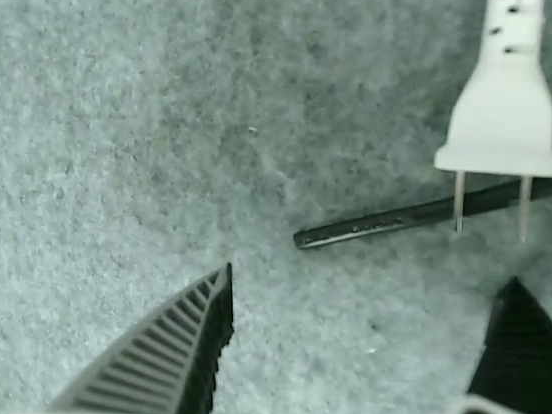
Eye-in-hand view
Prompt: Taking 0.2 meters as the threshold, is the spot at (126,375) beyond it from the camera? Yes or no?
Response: no

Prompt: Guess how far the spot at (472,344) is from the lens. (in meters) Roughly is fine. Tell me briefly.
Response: 0.12 meters or so.

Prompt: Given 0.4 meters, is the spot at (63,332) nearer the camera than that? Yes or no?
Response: yes

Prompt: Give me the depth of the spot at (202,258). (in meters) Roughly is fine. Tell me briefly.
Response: Depth: 0.15 meters.

